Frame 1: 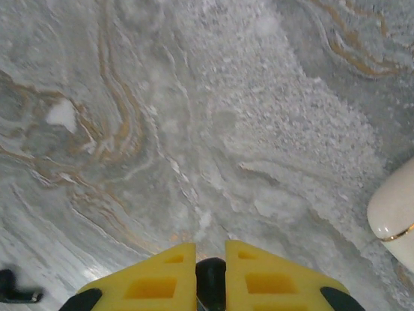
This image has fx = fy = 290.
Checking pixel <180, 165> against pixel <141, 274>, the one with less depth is pixel <141, 274>.
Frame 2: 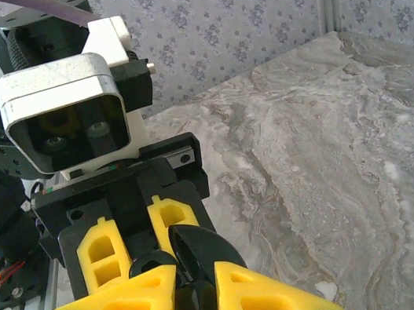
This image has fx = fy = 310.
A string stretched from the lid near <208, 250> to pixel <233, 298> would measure 4.0 centimetres.
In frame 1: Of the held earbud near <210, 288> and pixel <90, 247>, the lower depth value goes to the held earbud near <210, 288>.
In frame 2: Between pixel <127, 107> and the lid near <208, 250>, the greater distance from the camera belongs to pixel <127, 107>.
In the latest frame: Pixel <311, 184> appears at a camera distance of 40.3 centimetres.
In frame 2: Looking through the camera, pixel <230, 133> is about 55.6 centimetres away.
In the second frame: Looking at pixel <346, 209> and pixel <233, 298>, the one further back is pixel <346, 209>.
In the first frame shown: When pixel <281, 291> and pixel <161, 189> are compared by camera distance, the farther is pixel <161, 189>.
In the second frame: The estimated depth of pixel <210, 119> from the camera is 61.5 centimetres.
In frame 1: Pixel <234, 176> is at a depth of 15.0 centimetres.
